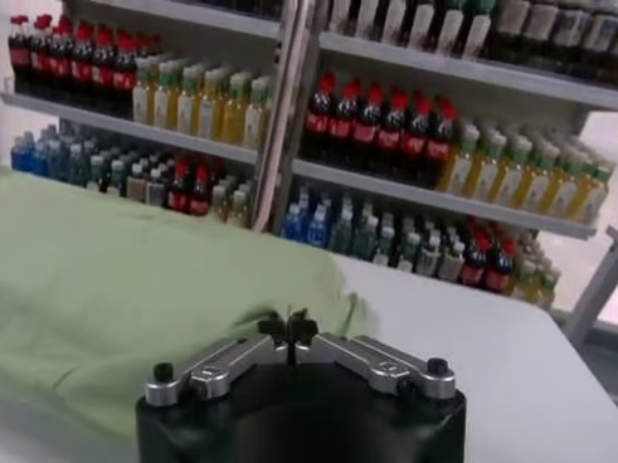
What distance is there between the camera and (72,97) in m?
1.274

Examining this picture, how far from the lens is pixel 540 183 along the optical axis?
47.84 inches

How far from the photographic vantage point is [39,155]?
133.5cm

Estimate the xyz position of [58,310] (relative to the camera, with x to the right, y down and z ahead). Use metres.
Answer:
(-0.226, 0.071, 0.357)

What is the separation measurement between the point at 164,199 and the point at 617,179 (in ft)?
5.350

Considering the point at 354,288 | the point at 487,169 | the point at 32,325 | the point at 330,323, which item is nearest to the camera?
the point at 32,325

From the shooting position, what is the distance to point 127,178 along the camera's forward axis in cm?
133.3

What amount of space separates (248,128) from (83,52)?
21.91 inches

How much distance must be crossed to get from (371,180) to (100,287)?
94.9 cm

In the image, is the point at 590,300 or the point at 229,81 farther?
the point at 229,81

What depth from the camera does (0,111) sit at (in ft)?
6.477

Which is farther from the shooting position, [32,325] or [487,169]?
[487,169]

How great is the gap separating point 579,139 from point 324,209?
0.898m

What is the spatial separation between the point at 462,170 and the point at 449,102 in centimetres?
24.1

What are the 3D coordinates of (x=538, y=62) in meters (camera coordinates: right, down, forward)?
(0.601, -0.445, 1.151)

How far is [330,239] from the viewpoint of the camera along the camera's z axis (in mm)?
1344

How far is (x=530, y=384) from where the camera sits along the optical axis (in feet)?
1.397

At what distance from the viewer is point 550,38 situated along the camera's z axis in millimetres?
1126

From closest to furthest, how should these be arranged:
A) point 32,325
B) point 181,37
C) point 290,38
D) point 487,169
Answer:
1. point 32,325
2. point 290,38
3. point 487,169
4. point 181,37

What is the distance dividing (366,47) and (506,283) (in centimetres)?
81.9

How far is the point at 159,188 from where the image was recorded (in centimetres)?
133.1

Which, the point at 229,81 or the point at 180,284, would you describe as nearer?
the point at 180,284

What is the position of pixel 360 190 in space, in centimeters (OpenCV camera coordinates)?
(17.6, -14.1, 147.6)
